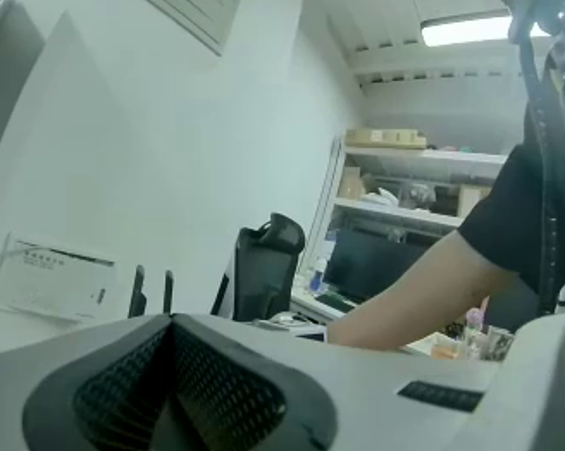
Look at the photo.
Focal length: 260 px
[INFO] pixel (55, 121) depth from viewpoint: 0.416 meters
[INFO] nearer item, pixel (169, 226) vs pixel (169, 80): pixel (169, 80)
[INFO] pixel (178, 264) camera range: 0.855 meters
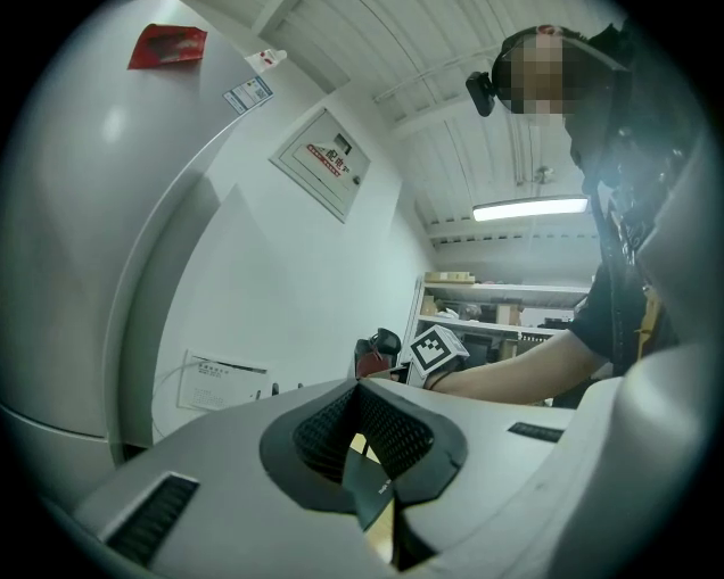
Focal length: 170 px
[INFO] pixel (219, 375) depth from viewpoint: 0.456 meters
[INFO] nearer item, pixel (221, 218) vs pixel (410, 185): pixel (221, 218)
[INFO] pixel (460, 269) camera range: 2.619 meters
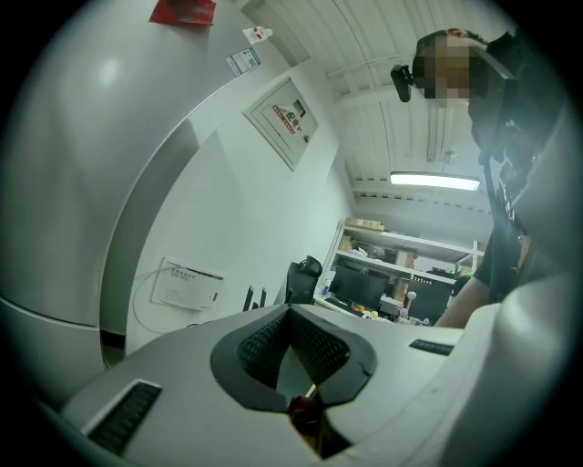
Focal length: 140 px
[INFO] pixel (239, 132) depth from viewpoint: 0.571 meters
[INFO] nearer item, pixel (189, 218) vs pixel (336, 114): pixel (189, 218)
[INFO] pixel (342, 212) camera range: 2.254 meters
